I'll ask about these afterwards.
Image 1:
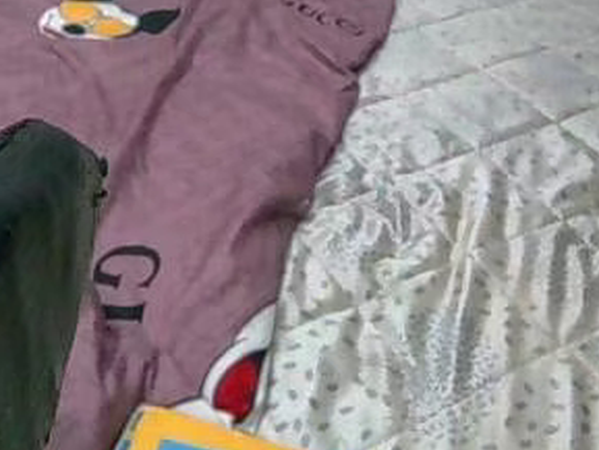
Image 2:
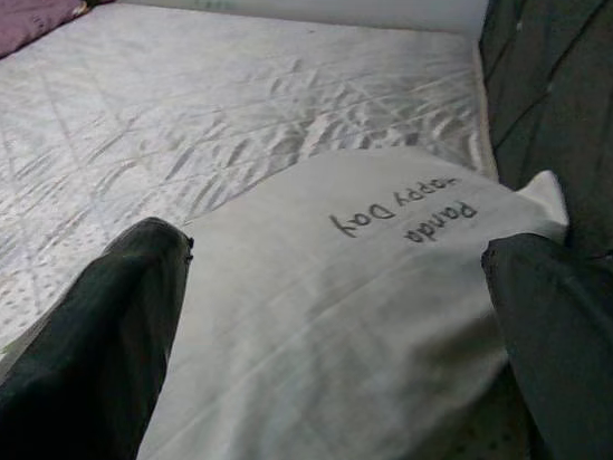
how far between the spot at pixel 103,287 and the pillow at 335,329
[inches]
Around 9.8 inches
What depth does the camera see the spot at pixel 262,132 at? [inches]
Around 31.1 inches
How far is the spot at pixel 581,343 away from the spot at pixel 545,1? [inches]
Around 25.9 inches
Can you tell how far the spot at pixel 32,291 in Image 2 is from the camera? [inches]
Around 20.7 inches
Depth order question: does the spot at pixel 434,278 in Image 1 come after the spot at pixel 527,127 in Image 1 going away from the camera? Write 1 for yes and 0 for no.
0
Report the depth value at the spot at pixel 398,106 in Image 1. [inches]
Around 28.6 inches
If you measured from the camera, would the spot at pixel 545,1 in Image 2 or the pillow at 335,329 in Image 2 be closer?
The pillow at 335,329 in Image 2
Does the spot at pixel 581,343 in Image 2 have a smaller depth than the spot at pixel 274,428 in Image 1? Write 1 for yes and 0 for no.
1
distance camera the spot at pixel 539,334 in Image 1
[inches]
Around 21.7 inches
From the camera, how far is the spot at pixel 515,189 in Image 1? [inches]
Around 25.9 inches
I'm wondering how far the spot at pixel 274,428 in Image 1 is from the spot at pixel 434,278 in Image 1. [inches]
Around 6.3 inches
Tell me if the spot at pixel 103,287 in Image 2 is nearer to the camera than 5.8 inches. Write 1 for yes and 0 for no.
1
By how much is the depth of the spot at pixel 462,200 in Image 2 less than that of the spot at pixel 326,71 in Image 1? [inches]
12.4 inches
